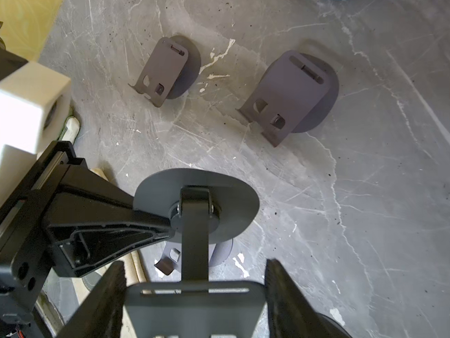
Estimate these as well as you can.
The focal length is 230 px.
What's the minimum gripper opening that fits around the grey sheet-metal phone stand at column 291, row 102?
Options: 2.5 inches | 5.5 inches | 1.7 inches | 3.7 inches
3.7 inches

